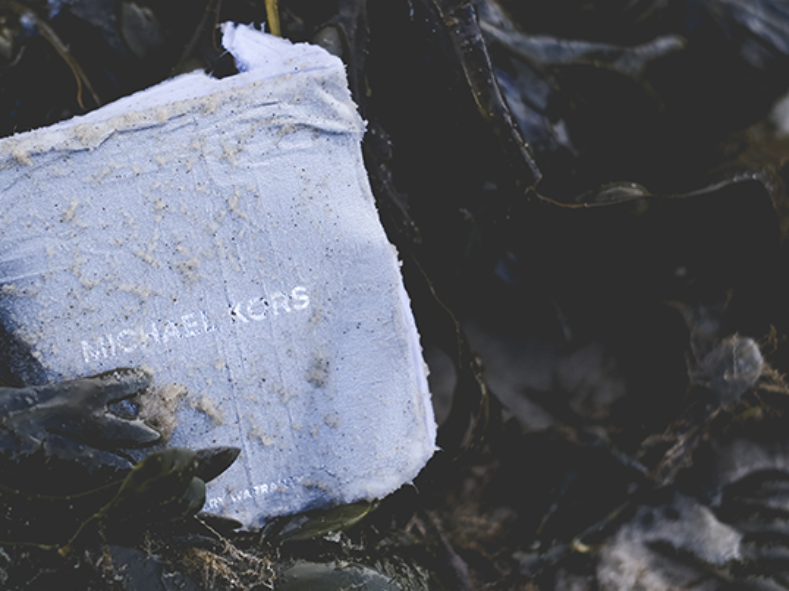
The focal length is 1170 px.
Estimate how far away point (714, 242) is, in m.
0.301
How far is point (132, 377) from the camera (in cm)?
23.7
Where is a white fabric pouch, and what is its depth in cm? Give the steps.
Pixel: (213, 272)
Edge pixels: (15, 135), (433, 448)
Span in the image = √((433 - 15)² + (448 - 135)²) = 522 px
Real span ≈ 11.0 cm
Distance = focal length × real span / span in the image = 1170 × 11.0 / 522 = 24.7 cm
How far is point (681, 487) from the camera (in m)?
0.291
